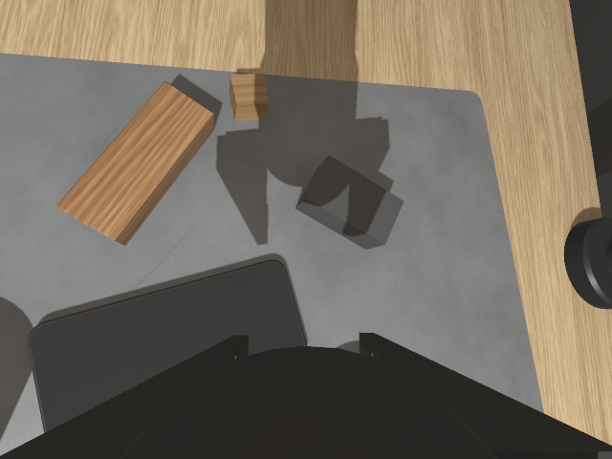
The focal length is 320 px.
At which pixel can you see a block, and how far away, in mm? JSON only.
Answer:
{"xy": [350, 204], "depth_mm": 229}

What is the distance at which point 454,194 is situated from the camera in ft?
0.964

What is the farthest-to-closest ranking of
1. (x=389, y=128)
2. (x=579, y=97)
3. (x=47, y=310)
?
1. (x=579, y=97)
2. (x=389, y=128)
3. (x=47, y=310)

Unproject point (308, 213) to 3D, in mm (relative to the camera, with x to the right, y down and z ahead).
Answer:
(2, -12, 247)

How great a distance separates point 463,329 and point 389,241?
3.85 inches

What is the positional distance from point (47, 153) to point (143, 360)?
14.9 cm

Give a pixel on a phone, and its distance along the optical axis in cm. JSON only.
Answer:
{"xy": [157, 336], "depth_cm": 20.2}

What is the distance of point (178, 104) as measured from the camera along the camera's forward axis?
0.700ft

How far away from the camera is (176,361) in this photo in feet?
0.665

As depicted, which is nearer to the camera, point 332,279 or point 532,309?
point 332,279

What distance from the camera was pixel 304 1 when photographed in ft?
0.943

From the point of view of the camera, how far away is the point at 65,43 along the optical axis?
227 mm

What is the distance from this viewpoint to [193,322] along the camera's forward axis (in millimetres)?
209

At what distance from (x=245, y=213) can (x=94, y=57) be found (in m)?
0.155

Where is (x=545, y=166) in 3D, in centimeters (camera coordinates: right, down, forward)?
(24.7, -6.5, 33.1)

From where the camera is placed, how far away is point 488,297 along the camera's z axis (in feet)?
0.931

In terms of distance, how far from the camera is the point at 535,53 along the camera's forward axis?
35.8 centimetres

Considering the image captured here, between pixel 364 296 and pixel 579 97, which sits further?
pixel 579 97

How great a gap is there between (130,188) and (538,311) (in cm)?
35.2
